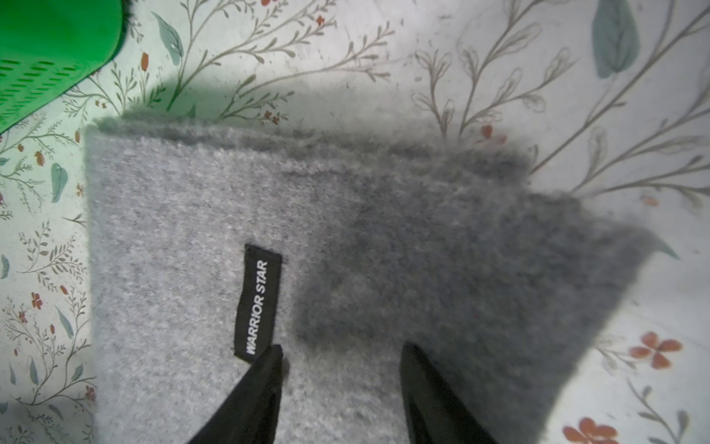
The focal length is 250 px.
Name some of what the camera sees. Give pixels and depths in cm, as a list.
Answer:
- black label [259, 303]: 10.7 cm

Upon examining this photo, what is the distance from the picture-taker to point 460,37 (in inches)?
4.26

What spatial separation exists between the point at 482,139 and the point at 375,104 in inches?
2.03

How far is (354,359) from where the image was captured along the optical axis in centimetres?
9.8

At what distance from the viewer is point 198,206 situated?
11.0 cm

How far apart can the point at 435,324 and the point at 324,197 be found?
5.8 centimetres

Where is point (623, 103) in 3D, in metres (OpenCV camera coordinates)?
(0.107, -0.041, 0.095)

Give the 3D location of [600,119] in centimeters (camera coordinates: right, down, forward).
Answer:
(10.1, -3.6, 9.8)

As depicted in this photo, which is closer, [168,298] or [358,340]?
[358,340]

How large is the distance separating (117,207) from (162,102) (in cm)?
7.4

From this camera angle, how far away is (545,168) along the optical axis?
0.105 metres

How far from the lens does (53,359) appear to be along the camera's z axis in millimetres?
243

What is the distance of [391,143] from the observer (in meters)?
0.122

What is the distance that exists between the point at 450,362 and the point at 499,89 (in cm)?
10.4

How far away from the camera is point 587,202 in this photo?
0.336ft

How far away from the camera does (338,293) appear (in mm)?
97

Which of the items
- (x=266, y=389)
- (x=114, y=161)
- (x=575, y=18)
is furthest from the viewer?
(x=114, y=161)

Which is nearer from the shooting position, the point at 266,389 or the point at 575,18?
the point at 266,389
